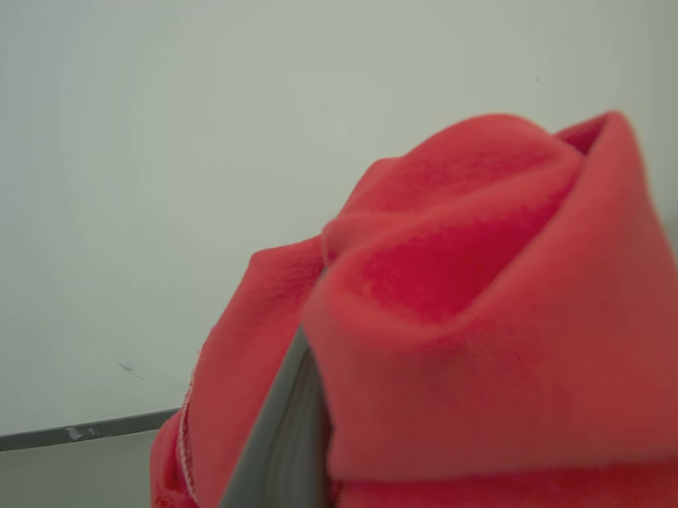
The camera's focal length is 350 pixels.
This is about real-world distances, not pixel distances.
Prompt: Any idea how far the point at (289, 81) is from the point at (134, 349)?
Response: about 59.6 centimetres

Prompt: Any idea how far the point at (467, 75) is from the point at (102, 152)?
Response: about 56.1 centimetres

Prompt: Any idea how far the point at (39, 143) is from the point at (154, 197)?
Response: about 18.2 centimetres

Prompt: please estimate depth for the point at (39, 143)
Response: about 51.7 centimetres

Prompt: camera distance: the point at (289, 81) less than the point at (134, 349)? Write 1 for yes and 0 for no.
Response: 1

